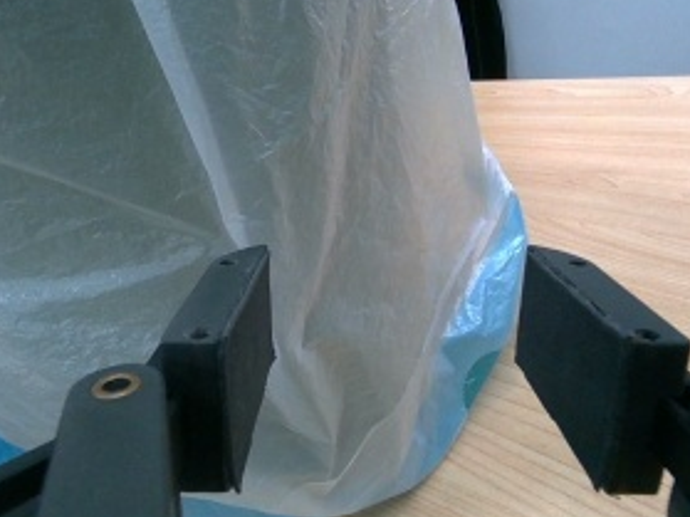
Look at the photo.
Measured from the camera, the round blue bin located at <488, 320> is 21 centimeters away.
In terms of distance to the camera, between the surface at <547, 335> and the surface at <570, 72> the larger belongs to the surface at <570, 72>.
The depth of the surface at <577, 142> is 41 centimeters.
A straight line from the surface at <644, 53> to the round blue bin located at <488, 320> would be 175 centimeters long.
Along the camera's viewing axis, the surface at <246, 406> is 8 centimeters out.
